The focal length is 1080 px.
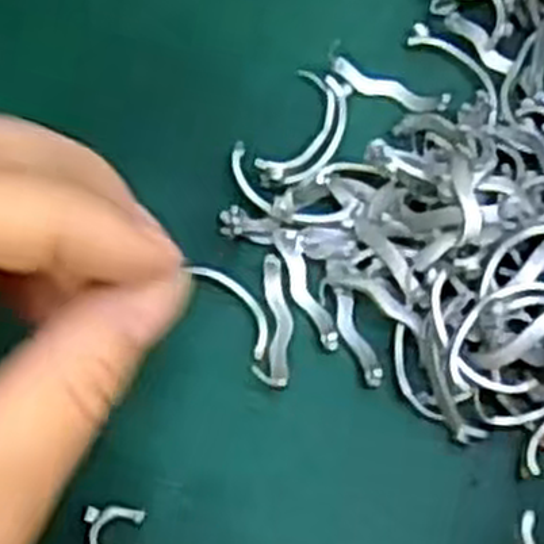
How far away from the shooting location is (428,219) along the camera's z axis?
26.2cm

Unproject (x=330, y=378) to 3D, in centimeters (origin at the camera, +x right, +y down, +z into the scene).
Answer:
(1.4, 2.6, 26.3)

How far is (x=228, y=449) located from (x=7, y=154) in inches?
3.91

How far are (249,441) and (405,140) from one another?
8.8 cm

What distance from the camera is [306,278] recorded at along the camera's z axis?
26.9 cm

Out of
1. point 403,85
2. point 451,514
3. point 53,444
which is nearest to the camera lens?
point 53,444

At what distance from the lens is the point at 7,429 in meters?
0.183

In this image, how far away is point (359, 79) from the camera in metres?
0.285

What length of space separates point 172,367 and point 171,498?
31 millimetres

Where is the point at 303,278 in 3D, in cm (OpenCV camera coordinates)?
(0.8, 0.1, 26.9)

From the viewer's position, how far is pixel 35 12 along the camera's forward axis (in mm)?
302

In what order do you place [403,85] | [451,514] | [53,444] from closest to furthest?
[53,444]
[451,514]
[403,85]

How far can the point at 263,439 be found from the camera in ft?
0.854

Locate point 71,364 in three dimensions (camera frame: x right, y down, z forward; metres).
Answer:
(-0.035, 0.016, 0.191)

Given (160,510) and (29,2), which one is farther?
(29,2)

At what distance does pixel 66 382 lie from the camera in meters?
0.190

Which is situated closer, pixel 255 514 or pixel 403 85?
pixel 255 514

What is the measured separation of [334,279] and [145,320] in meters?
0.077

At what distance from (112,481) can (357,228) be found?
85 millimetres

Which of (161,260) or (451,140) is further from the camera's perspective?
(451,140)

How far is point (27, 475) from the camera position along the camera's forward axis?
0.608ft

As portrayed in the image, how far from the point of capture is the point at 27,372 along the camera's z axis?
7.42 inches

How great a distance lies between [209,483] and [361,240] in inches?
2.74
